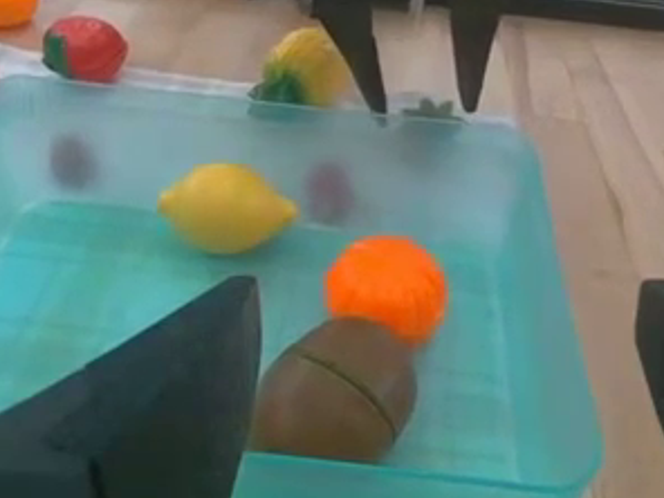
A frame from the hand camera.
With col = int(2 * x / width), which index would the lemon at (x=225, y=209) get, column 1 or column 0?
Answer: column 0
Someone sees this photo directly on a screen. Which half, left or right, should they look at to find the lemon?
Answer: left
